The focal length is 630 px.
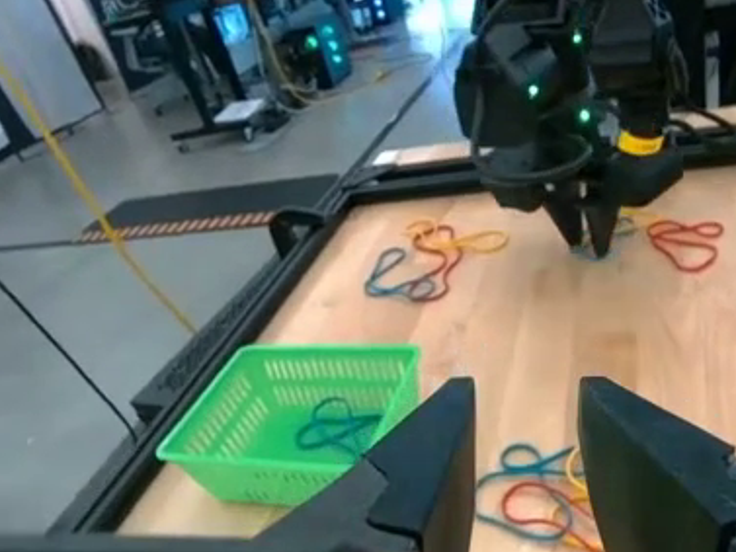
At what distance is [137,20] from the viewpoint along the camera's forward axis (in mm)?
4238

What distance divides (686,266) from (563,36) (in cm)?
22.1

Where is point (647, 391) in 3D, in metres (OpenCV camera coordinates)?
(0.191, 0.079, 0.407)

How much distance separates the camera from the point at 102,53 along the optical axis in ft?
19.841

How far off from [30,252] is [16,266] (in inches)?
6.78

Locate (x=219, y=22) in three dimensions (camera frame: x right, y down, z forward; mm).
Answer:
(-968, -1702, 4536)

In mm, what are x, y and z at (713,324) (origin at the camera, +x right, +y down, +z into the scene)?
(259, 36, 440)

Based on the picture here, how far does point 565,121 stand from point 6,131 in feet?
19.382

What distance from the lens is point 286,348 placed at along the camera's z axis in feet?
1.597

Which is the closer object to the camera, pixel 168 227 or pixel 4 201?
pixel 168 227

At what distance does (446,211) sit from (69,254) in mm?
3233

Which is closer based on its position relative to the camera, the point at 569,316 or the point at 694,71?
the point at 569,316

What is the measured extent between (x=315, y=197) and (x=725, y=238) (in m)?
2.694

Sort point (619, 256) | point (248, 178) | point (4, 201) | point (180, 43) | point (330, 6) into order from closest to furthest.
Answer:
point (619, 256), point (248, 178), point (180, 43), point (4, 201), point (330, 6)

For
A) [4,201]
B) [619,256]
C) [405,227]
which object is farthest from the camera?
[4,201]

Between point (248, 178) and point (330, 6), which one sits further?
point (330, 6)

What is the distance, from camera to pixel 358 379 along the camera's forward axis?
0.470m

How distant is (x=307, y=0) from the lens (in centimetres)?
525.8

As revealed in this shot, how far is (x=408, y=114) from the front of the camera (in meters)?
3.894

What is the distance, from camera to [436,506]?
6.3cm

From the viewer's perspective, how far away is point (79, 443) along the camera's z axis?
2089 mm

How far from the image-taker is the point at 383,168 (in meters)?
0.860

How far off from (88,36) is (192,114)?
158.5 cm
